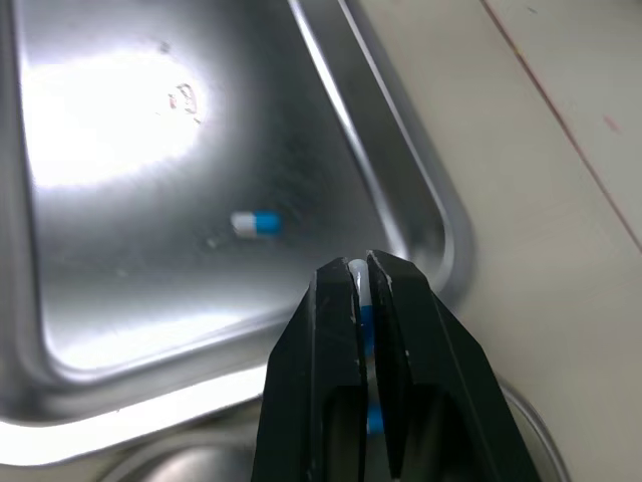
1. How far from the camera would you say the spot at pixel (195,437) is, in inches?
5.2
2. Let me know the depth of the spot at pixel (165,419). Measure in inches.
5.0
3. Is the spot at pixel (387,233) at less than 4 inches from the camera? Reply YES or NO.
NO
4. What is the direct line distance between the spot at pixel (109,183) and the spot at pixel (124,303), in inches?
2.3
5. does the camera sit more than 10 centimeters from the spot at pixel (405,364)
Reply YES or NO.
NO
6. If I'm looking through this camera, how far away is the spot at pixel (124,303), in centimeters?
16.2
